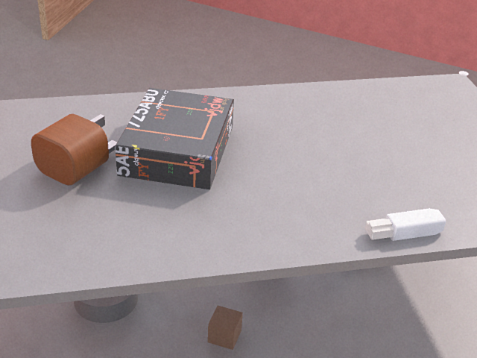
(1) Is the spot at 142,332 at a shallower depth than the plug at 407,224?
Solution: no
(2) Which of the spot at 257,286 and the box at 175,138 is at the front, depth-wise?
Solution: In this photo, of the spot at 257,286 and the box at 175,138, the one closer to the camera is the box at 175,138.
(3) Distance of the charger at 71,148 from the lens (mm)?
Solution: Looking through the camera, the charger at 71,148 is about 487 millimeters away.
